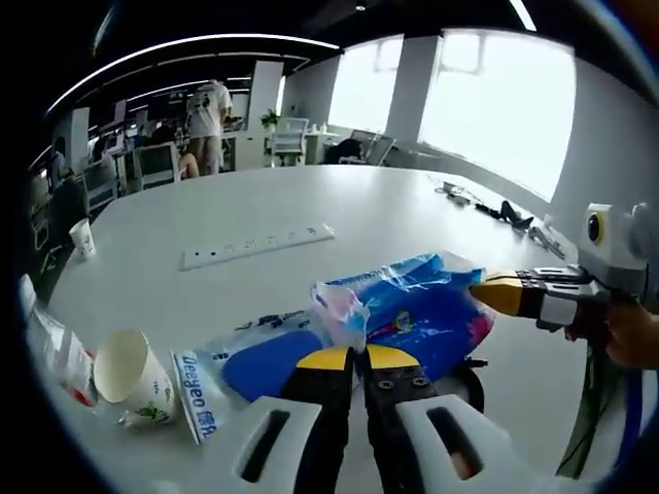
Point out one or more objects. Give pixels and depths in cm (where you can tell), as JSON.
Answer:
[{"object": "small cup", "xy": [80, 237]}, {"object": "white power strip", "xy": [256, 245], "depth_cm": 36.4}, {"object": "water bottle", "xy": [51, 350]}, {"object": "paper cup", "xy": [129, 377]}, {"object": "white table", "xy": [308, 207], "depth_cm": 52.8}, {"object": "blue plastic tissue pack", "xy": [416, 308], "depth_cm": 14.1}]

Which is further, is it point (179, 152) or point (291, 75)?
point (291, 75)

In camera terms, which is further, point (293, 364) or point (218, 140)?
point (218, 140)

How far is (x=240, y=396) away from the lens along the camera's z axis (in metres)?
0.151

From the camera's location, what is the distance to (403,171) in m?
1.141

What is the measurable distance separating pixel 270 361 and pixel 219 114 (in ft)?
8.307

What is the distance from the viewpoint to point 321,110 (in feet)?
12.257

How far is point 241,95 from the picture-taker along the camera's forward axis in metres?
3.760

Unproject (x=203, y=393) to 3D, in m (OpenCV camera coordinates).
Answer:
(-0.135, 0.129, 0.134)

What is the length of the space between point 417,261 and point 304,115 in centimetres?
530.5

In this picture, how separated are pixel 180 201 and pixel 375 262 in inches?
22.60

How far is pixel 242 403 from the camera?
5.79 inches

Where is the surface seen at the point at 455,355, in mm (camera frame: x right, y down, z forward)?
(74, 72, 129)

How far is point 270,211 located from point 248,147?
8.496 ft

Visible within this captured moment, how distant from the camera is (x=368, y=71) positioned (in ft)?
8.594

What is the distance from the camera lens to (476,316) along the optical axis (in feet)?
0.466

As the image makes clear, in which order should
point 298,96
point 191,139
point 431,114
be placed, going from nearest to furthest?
point 191,139 < point 431,114 < point 298,96

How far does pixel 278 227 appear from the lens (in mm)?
423
